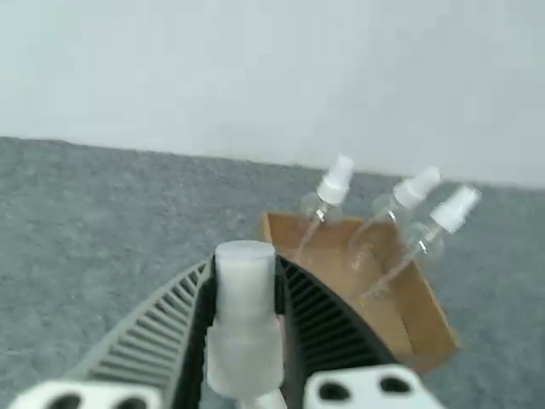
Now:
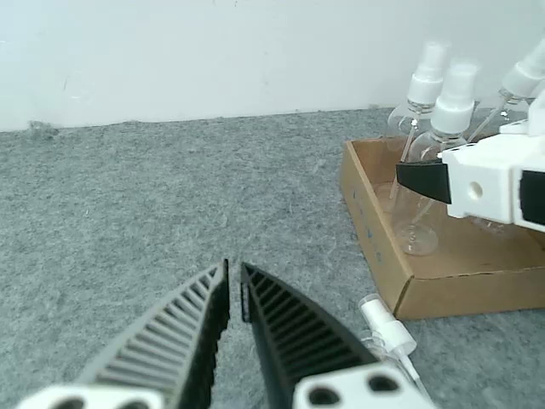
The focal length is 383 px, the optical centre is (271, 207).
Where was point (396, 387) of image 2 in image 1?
on the gripper
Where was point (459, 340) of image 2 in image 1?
hidden
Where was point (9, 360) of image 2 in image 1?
out of view
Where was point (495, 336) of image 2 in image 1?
hidden
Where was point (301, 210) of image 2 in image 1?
hidden
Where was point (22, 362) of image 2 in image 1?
out of view
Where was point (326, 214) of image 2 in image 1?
hidden
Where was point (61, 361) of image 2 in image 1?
out of view
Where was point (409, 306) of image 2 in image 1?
hidden
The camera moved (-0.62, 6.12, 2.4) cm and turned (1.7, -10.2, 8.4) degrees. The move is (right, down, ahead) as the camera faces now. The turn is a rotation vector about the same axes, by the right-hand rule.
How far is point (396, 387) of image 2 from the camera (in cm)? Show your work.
In image 1: it moves with the camera, so can't triangulate
Depth ≈ 7.3 cm
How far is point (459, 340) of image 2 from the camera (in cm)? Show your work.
In image 1: hidden, so can't triangulate
Depth ≈ 23.9 cm
